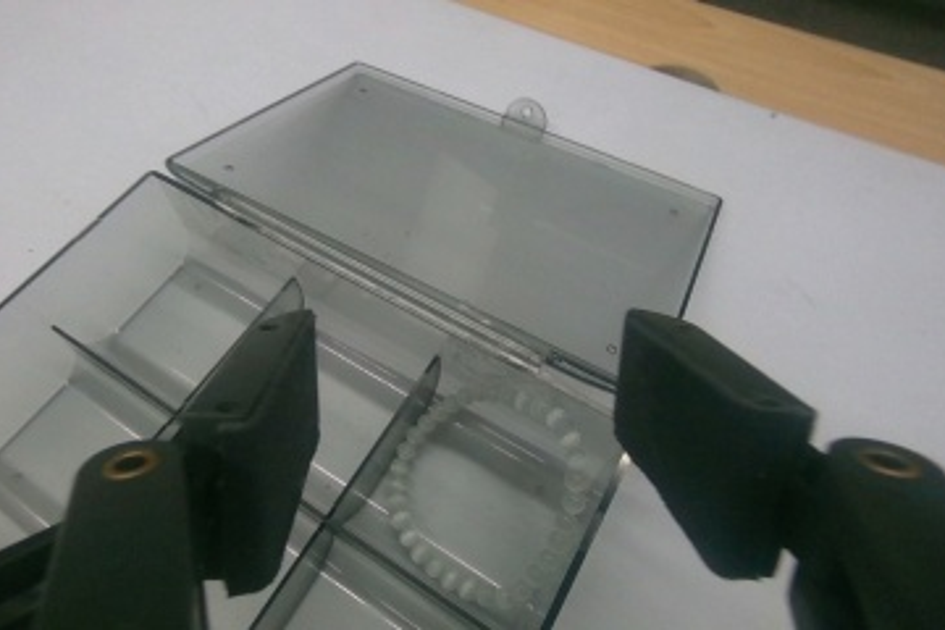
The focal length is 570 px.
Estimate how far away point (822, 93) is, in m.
0.28
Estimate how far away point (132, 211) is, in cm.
19.9
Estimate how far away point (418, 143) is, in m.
0.26
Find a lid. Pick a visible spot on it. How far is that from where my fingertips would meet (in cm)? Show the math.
Where the fingertips would meet: at (451, 348), depth ~ 11.2 cm
Lid: at (531, 237), depth ~ 23.1 cm
Ahead = object depth - fingertip depth = 23.1 - 11.2 = 11.9 cm
Right of the fingertips ~ 4.2 cm
Down from the fingertips ~ -3.8 cm
Distance = sqrt(ahead**2 + right**2 + down**2) = sqrt(11.9**2 + 4.2**2 + (-3.8)**2) = 13.2 cm
